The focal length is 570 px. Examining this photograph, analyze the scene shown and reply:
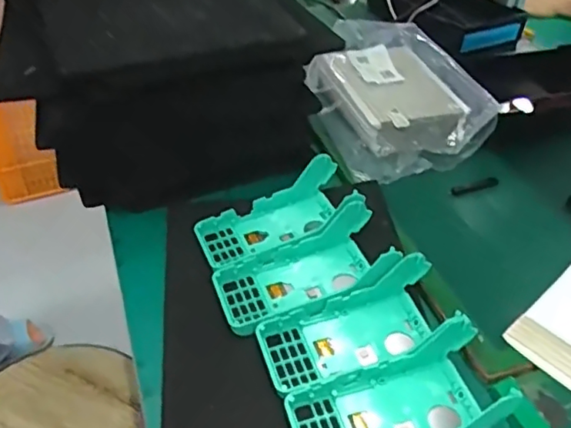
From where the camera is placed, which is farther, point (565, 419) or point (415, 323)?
point (415, 323)

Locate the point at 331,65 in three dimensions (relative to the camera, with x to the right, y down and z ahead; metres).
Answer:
(0.066, -0.215, 0.834)

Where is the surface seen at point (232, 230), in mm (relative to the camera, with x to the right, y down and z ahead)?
(-57, 18, 619)

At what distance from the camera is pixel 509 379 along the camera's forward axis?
0.498 metres

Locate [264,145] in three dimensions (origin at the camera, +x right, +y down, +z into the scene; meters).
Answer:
(-0.026, -0.084, 0.705)

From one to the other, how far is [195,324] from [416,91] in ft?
1.502

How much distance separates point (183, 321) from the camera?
54.1cm

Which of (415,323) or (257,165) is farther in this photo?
(257,165)

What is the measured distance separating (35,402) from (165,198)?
1.169 feet

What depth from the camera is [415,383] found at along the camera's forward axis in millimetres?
494

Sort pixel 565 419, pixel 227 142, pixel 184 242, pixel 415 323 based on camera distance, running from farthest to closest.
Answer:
1. pixel 227 142
2. pixel 184 242
3. pixel 415 323
4. pixel 565 419

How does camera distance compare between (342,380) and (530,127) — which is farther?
(530,127)

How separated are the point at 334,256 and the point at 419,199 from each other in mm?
146

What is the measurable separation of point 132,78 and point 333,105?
288mm

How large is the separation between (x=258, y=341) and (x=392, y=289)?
13.7cm

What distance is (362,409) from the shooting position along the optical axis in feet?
1.590

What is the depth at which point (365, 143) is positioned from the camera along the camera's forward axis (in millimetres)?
731

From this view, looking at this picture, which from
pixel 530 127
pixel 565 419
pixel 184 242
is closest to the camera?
pixel 565 419

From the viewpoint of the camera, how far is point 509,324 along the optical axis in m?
0.539

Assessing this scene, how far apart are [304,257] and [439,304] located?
0.470 feet

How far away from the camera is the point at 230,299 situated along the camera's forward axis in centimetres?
55.8

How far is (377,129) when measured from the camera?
2.387ft

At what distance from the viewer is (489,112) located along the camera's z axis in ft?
2.342
